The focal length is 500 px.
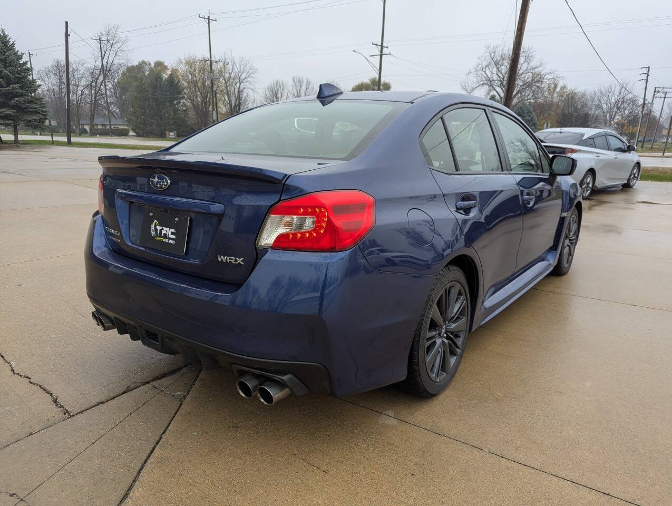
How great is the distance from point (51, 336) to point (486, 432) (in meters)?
2.75

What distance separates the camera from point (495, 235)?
9.77 ft

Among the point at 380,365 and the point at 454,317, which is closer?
the point at 380,365

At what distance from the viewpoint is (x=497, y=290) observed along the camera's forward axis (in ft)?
10.7

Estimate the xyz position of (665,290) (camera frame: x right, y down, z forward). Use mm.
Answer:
(3061, 345, 4676)

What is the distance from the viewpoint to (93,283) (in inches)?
101

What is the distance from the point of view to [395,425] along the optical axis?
246 centimetres

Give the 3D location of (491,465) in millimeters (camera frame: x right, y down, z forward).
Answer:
(672, 920, 2176)

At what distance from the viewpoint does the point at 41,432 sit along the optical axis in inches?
91.9

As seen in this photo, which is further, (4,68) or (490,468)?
(4,68)

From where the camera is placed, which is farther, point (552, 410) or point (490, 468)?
point (552, 410)

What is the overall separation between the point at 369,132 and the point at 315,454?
4.99 feet

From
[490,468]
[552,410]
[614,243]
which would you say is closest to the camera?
[490,468]

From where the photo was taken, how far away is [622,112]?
76.1m

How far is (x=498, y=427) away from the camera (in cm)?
245

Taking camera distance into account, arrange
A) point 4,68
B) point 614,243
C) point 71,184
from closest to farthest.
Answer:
point 614,243 → point 71,184 → point 4,68

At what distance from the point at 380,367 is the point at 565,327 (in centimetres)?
218

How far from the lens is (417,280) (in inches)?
88.6

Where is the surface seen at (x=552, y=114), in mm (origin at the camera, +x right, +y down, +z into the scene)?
(28470, -18183, 66125)

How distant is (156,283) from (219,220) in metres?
0.43

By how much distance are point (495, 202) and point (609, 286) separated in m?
2.49

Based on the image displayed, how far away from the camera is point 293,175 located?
1971 mm

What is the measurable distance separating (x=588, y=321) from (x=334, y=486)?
270 cm
